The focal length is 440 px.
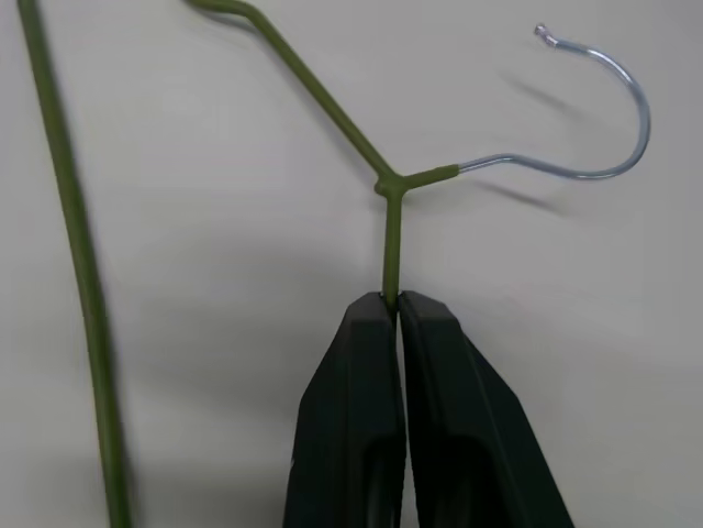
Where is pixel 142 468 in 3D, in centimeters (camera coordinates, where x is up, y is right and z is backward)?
(-4.6, -4.6, -9.7)

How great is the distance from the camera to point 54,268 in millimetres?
101

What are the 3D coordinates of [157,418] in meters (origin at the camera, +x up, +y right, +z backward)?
(-0.036, -0.044, -0.100)

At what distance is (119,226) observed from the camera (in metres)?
0.109

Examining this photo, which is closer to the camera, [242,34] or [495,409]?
[495,409]

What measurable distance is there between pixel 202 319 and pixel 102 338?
2.3 centimetres

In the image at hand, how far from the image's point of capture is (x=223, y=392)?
0.345 feet

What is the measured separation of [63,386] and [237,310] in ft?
0.138

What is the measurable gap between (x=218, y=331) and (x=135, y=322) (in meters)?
0.020

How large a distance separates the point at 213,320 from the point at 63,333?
34 millimetres

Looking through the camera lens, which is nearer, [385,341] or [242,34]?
[385,341]

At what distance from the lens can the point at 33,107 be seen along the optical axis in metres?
0.109

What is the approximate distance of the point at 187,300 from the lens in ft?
0.356

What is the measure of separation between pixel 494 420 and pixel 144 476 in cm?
7.9

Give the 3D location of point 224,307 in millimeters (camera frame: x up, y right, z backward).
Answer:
(-11, -31, -110)

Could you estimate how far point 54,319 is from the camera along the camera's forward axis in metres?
0.099

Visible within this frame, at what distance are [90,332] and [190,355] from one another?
0.023 m

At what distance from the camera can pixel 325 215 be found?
116 millimetres

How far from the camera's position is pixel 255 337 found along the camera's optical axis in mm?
109

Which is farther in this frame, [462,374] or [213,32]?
[213,32]

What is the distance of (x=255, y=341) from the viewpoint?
10.9 cm
